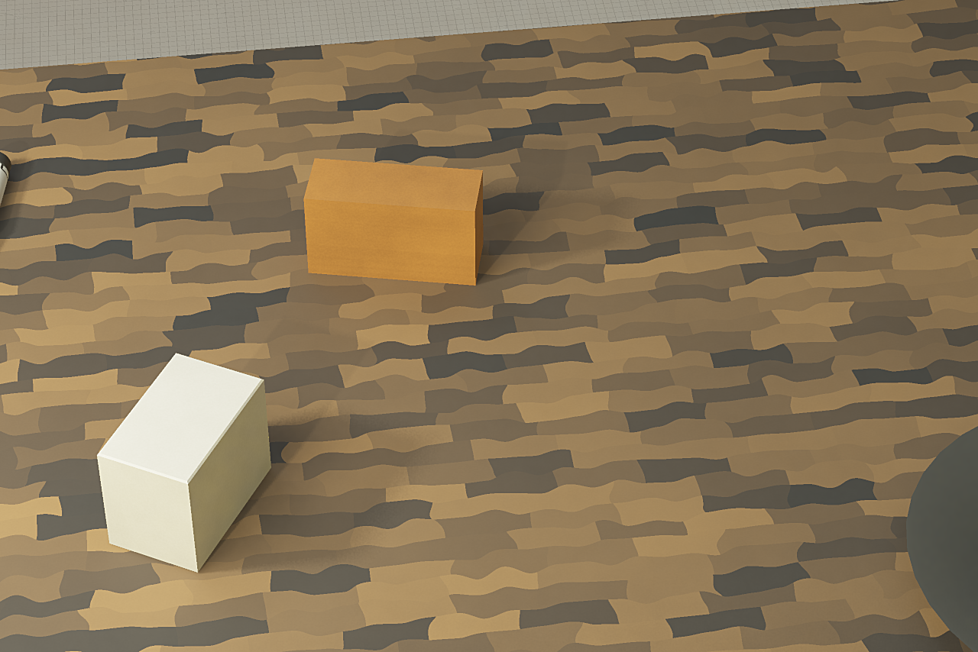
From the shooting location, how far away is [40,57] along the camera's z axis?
100.55 inches

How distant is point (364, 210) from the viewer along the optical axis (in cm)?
124.3

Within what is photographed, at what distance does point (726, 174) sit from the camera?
4.359 feet

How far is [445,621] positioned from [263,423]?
4.80 inches

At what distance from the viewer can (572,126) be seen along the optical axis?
135.9cm

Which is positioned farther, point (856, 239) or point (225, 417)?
point (856, 239)

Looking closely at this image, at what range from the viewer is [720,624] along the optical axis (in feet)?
3.624

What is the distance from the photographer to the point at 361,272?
4.162ft

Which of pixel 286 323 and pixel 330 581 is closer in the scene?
pixel 330 581

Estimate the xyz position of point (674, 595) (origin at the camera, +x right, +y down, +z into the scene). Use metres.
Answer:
(0.078, 0.113, 1.117)

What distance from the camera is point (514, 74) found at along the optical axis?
139.2 cm

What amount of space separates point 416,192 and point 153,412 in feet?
0.631

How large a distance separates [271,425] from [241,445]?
0.203 feet

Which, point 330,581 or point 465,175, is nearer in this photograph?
point 330,581

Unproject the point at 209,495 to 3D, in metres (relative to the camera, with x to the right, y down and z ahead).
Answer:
(-0.117, 0.072, 1.116)

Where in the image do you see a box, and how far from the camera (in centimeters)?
[185, 462], 109.9 centimeters

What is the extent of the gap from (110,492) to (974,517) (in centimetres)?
36.8

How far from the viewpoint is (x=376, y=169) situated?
49.57 inches
